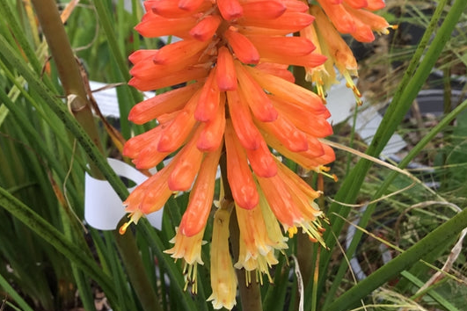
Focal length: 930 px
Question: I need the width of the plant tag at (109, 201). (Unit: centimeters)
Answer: 2.4 cm

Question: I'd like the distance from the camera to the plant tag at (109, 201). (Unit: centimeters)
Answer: 32.2 cm

